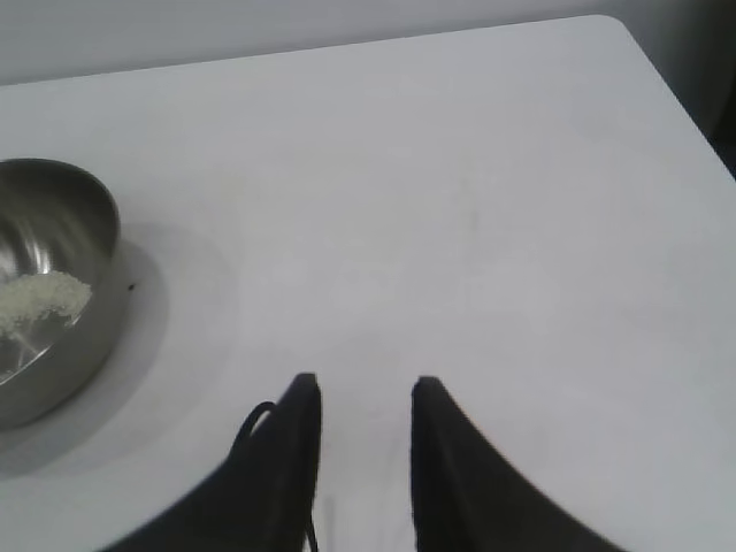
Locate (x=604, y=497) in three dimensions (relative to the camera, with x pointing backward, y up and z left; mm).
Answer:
(-335, -132, -131)

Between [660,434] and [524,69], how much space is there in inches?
15.86

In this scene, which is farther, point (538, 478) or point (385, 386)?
point (385, 386)

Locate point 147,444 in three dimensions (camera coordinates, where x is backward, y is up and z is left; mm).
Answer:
(-388, -119, 146)

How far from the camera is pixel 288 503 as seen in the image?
80 mm

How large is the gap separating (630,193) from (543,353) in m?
0.17

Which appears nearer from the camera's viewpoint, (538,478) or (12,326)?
(538,478)

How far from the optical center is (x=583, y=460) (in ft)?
1.15

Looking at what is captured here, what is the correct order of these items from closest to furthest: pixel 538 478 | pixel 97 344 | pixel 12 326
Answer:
pixel 538 478, pixel 97 344, pixel 12 326

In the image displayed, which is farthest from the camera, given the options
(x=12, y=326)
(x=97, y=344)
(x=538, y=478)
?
(x=12, y=326)

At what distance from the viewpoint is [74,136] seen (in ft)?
2.08

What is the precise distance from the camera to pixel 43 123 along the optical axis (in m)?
0.66

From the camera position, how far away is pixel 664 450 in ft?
1.14

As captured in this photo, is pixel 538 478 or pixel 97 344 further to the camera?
pixel 97 344

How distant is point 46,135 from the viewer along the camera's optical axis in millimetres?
640

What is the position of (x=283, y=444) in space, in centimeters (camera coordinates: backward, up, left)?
(-9.0, -2.8, 1.3)

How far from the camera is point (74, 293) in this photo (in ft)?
1.55

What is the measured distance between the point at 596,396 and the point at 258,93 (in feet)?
1.53

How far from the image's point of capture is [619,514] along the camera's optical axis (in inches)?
12.93

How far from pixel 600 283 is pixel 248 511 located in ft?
1.32

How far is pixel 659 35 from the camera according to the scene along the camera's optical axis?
721 millimetres

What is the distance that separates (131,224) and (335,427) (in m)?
0.28

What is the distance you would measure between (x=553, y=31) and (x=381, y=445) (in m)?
0.51
